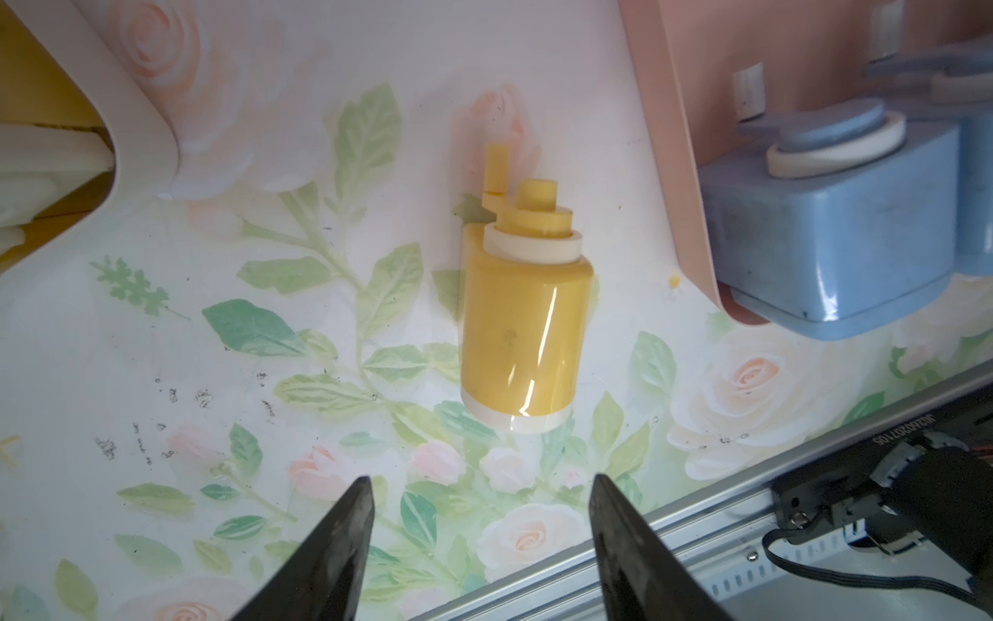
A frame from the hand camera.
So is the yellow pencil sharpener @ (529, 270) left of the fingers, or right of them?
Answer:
right
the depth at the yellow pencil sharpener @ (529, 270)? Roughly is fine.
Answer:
roughly 119 millimetres
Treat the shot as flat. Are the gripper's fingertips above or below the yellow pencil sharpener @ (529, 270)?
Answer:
below
